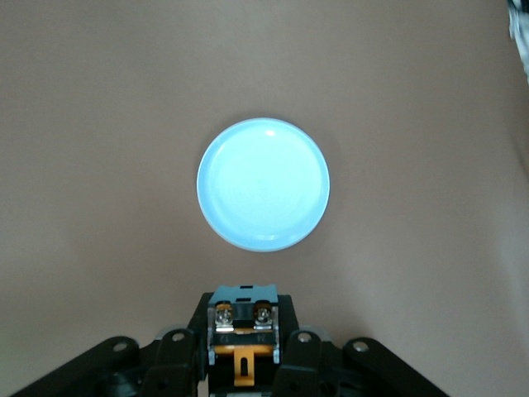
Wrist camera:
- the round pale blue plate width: 18.6 centimetres
